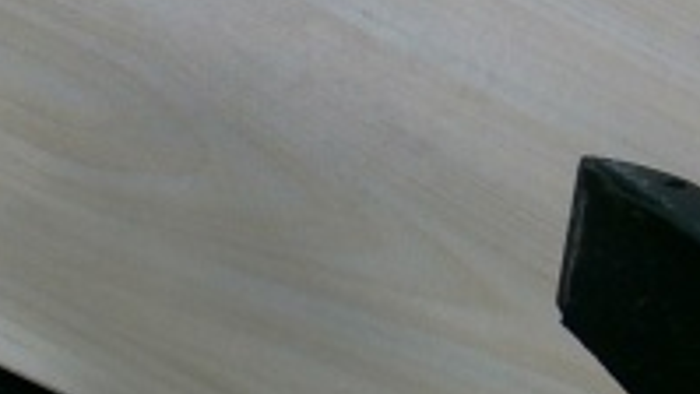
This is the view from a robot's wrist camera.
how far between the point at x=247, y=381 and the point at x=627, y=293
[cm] 9.9 cm
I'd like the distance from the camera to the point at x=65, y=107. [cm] 16.8 cm
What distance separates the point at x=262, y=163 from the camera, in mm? 181 mm
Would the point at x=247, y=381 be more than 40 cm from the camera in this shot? No
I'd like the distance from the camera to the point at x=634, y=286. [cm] 9.7 cm
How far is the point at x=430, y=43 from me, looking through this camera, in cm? 19.7 cm
